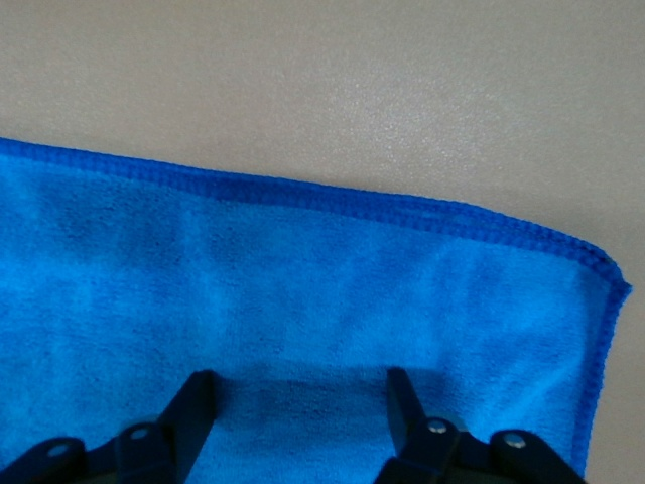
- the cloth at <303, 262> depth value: 5.5 inches
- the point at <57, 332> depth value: 5.7 inches
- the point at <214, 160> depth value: 5.4 inches
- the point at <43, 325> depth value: 5.7 inches
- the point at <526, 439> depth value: 4.0 inches
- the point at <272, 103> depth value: 5.2 inches
